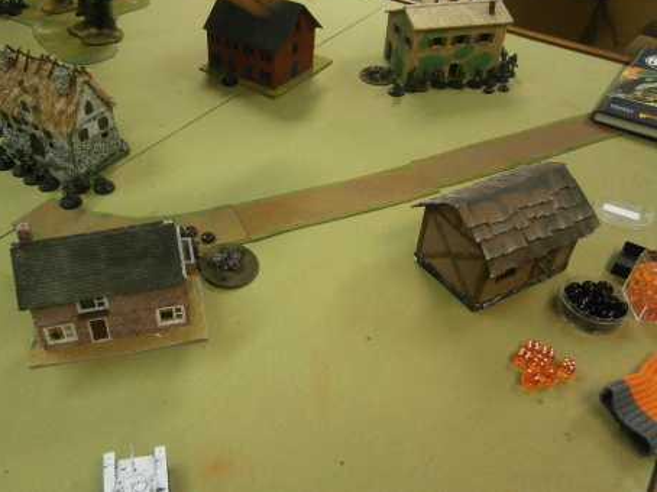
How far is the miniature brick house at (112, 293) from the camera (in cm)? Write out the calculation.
Endpoints: (14, 284), (189, 286)
Real span ~ 15.1 cm
Span in the image = sqrt((189 - 14)**2 + (286 - 284)**2) = 175 px
Focal length ~ 580 px
Distance = focal length * real span / span in the image = 580 * 15.1 / 175 = 50.0 cm
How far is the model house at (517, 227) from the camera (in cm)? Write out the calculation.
Endpoints: (422, 267), (584, 193)
Real span ~ 17.3 cm
Span in the image = sqrt((584 - 422)**2 + (267 - 193)**2) = 178 px
Distance = focal length * real span / span in the image = 580 * 17.3 / 178 = 56.4 cm
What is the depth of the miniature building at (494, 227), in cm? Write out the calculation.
Endpoints: (422, 267), (584, 193)
Real span ~ 17.3 cm
Span in the image = sqrt((584 - 422)**2 + (267 - 193)**2) = 178 px
Distance = focal length * real span / span in the image = 580 * 17.3 / 178 = 56.4 cm
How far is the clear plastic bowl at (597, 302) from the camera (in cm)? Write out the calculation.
Endpoints: (558, 306), (628, 306)
Real span ~ 6.5 cm
Span in the image = 628 - 558 = 70 px
Distance = focal length * real span / span in the image = 580 * 6.5 / 70 = 53.9 cm
